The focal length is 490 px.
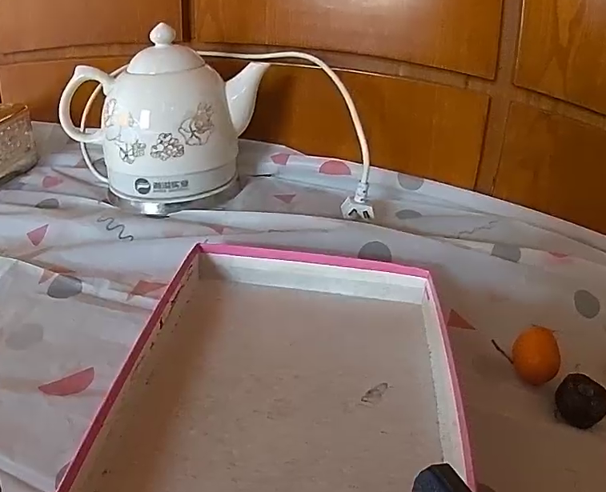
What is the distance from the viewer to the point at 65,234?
17.43 inches

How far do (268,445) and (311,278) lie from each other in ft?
0.519

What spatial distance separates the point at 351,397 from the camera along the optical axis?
0.944 feet

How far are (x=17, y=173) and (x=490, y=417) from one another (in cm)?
62.8

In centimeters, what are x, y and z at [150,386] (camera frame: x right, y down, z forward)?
(-9.1, 8.4, 27.6)

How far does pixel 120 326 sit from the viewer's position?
331mm

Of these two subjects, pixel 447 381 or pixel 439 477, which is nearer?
pixel 439 477

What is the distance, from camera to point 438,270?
0.427m

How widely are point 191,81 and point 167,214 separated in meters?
0.142

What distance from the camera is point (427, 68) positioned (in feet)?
1.740

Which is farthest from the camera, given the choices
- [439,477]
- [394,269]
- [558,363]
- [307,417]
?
[394,269]

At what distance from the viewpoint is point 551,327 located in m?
0.392

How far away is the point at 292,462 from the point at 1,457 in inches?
6.43

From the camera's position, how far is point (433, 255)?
431 millimetres

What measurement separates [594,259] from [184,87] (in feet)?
1.550

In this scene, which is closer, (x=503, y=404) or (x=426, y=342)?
(x=503, y=404)

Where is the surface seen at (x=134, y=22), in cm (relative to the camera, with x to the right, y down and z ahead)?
(-21.1, -31.1, 59.3)

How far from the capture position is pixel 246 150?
60.3 centimetres

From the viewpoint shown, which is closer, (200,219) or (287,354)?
(287,354)

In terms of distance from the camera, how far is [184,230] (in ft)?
1.468

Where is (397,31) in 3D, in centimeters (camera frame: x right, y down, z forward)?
(11.4, -24.3, 51.4)

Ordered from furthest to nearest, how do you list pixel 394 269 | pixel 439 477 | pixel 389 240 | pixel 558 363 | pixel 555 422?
pixel 389 240 > pixel 394 269 > pixel 558 363 > pixel 555 422 > pixel 439 477

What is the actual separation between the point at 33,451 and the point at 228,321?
0.533ft
